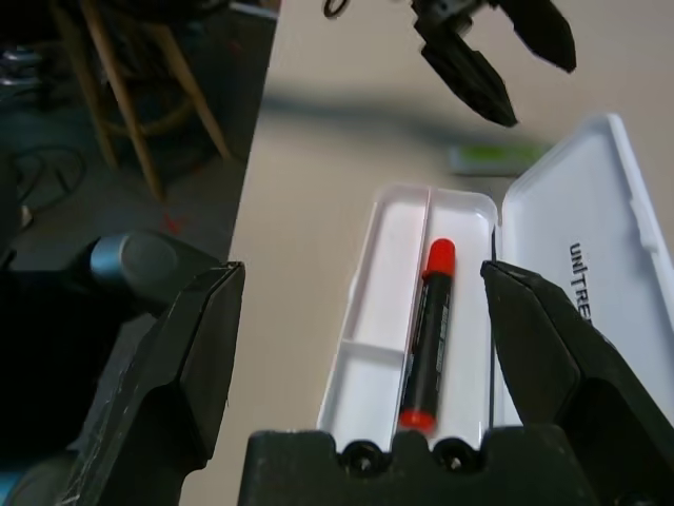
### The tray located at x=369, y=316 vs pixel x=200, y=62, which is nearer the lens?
the tray located at x=369, y=316

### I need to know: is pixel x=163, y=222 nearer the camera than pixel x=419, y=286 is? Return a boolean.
false

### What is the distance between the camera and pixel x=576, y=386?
approx. 0.074 m

